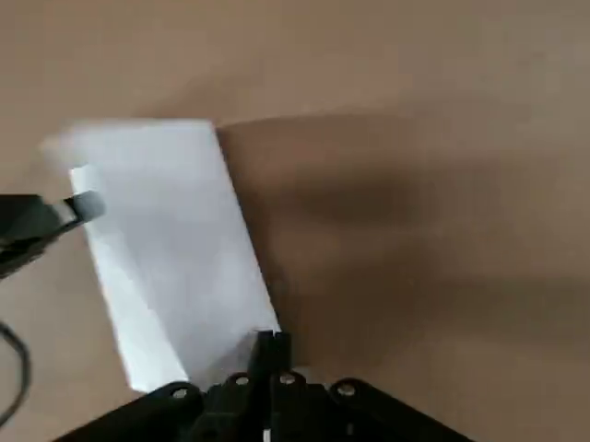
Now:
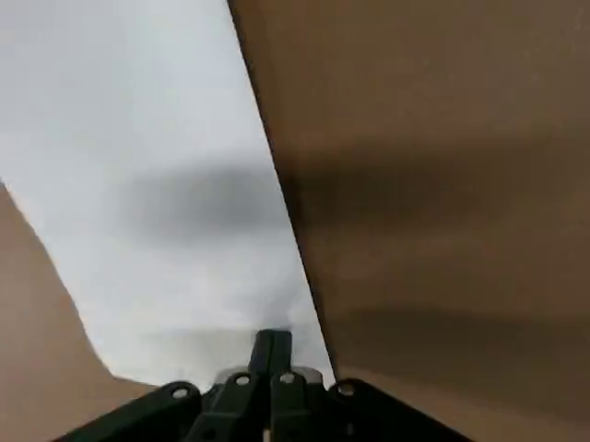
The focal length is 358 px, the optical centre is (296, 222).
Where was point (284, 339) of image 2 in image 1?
on the gripper
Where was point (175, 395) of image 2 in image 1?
on the gripper
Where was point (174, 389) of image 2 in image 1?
on the gripper
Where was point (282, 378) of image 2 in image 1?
on the gripper
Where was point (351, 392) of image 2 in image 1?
on the gripper
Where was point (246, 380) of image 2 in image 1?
on the gripper
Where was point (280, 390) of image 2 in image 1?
on the gripper
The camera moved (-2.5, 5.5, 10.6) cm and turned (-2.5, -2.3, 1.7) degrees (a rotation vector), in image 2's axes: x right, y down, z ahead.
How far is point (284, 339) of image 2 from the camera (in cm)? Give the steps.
Same point in image 1: it moves with the camera, so can't triangulate
Depth ≈ 14.0 cm
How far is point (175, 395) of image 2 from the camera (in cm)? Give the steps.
Same point in image 1: it moves with the camera, so can't triangulate
Depth ≈ 10.1 cm
